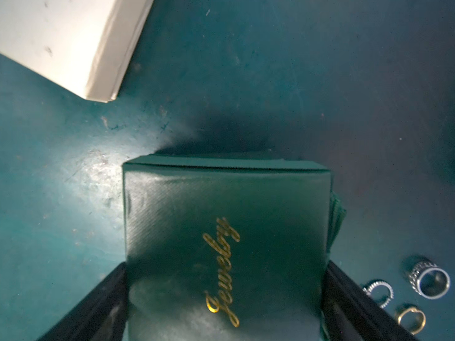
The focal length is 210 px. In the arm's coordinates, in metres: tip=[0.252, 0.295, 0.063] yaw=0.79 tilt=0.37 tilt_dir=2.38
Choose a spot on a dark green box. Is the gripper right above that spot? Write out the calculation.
Dark green box: pixel (225, 226)
Where the gripper would land: (230, 282)
Offset right in the image ≈ -0.002 m
Offset up in the image ≈ 0.028 m
Image right, in the arm's axes = (cos(yaw), sin(yaw)) = (cos(0.79), sin(0.79)) = (0.704, 0.710)
Image up, in the arm's axes = (-sin(yaw), cos(yaw)) = (-0.710, 0.704)
Move = offset right · image right + offset up · image up = -0.002 · (0.704, 0.710) + 0.028 · (-0.710, 0.704) = (-0.021, 0.018) m
Goal = tip + move = (0.252, 0.295) + (-0.021, 0.018) = (0.231, 0.313) m
Length of the move = √((-0.021)² + 0.018²) = 0.028 m
Lined up (within 0.02 m)? 0.028 ≥ 0.02, so no
